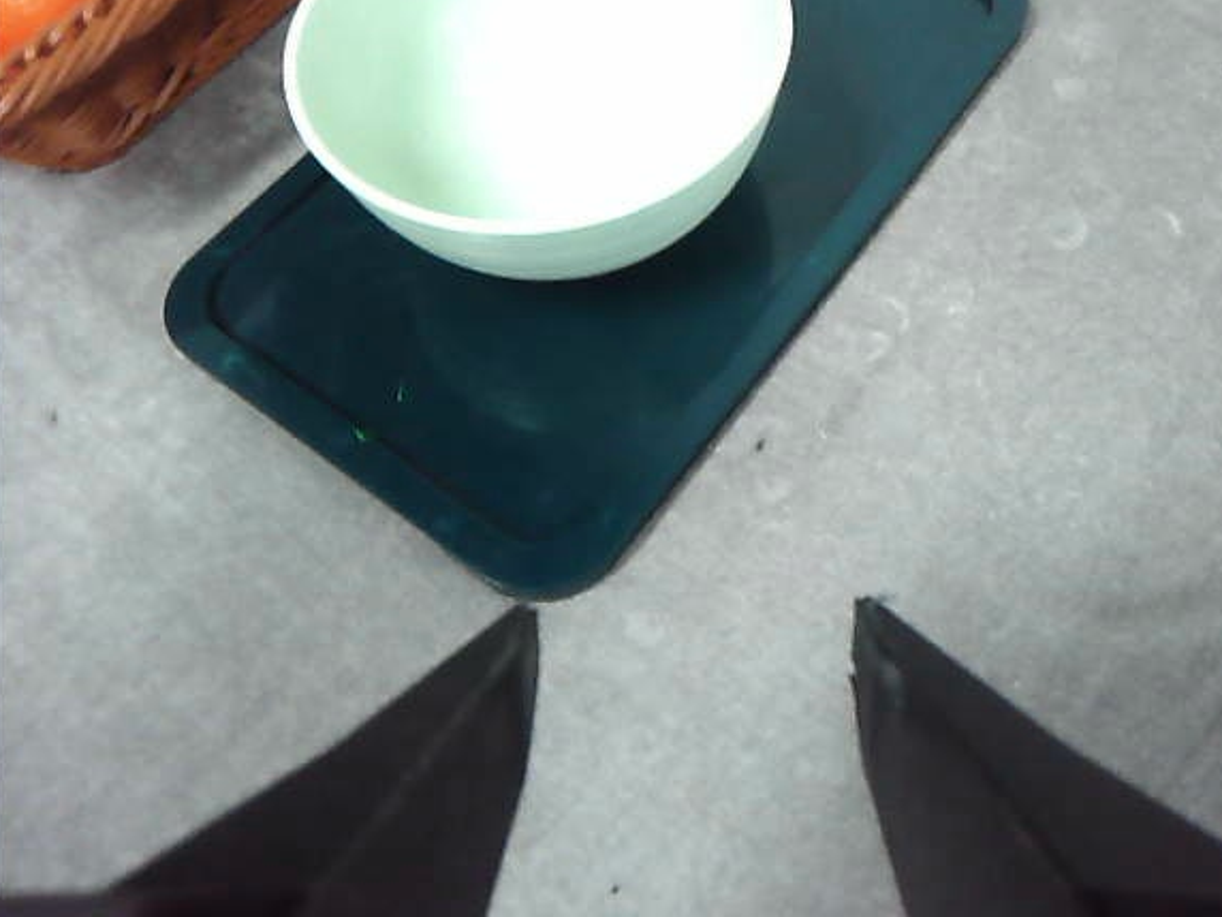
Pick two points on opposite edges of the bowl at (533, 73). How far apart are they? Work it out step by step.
Real size: about 12.6 cm
Opposite edges: (285, 85), (780, 85)
Size in pixels = 780 - 285 = 495 px
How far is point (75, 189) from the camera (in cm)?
31.9
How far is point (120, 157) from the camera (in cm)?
32.4
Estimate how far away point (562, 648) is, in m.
0.247
